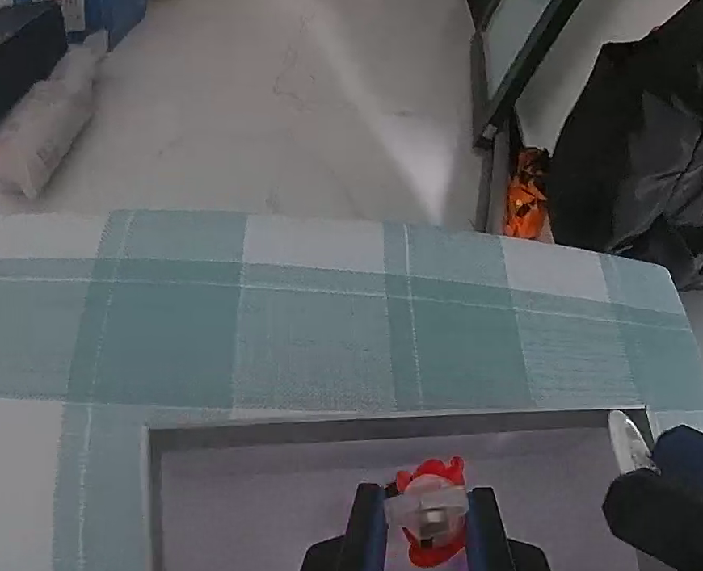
grey tray pixel ... [229, 502]
point [257, 393] distance from lens ... 20.3 cm.
viewer distance to point [163, 410] ... 19.0 cm.
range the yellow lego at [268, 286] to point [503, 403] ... Not visible.
